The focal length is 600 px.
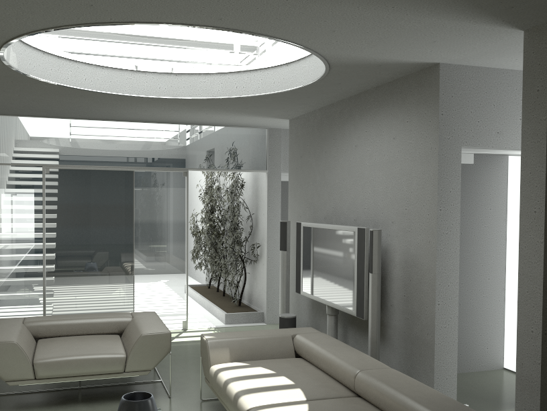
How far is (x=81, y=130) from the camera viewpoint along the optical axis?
24.2 feet

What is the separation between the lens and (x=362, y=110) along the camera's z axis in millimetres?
5556

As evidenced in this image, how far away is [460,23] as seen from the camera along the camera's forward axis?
136 inches

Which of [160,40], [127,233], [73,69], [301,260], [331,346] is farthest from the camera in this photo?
[127,233]

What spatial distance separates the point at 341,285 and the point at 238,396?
186 cm

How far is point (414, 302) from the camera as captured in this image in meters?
4.68

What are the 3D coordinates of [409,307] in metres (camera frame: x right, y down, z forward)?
(1.08, 0.81, 4.75)

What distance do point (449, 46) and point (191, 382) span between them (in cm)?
362

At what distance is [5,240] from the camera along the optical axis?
710cm

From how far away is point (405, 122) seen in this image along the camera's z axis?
15.9ft

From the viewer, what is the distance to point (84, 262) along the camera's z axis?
24.1 feet

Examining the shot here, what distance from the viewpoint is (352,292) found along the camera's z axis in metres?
5.20

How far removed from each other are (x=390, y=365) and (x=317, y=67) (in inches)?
101

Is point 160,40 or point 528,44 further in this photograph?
point 160,40

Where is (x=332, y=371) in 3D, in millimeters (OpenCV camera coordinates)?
(417, 1168, 4175)

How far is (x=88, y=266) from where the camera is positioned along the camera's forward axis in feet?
24.2

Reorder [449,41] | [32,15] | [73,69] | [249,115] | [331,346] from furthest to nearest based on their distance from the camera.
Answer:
[249,115] > [73,69] > [331,346] > [449,41] > [32,15]

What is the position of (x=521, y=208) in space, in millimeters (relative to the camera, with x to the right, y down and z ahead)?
(1484, 19, 3599)

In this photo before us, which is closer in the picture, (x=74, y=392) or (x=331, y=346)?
(x=331, y=346)

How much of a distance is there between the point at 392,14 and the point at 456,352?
2.55 meters

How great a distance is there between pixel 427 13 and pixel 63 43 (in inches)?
121

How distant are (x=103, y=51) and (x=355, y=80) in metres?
2.19

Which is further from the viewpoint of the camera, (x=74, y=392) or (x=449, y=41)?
(x=74, y=392)
